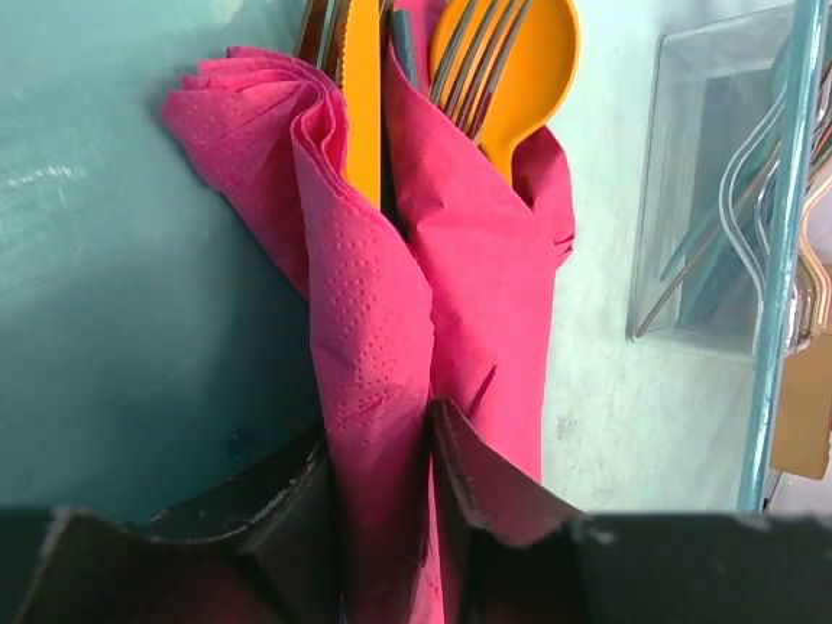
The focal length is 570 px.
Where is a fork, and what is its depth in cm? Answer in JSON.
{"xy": [466, 107], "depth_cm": 14.7}
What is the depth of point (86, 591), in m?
0.034
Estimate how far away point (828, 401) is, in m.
0.650
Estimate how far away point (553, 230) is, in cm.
16.0
